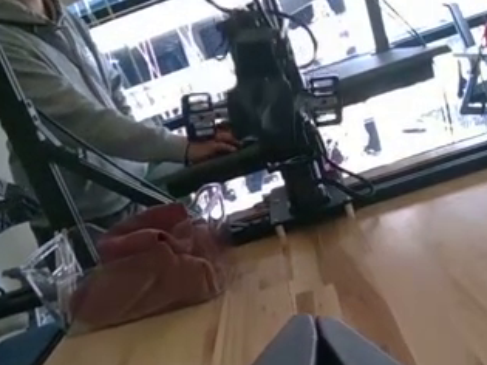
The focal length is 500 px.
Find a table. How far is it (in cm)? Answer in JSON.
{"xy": [435, 302], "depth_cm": 44.4}
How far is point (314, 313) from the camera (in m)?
0.494
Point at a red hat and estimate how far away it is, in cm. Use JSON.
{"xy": [149, 271], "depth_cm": 61.2}
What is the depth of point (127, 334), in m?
0.594
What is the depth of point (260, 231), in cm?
77.4
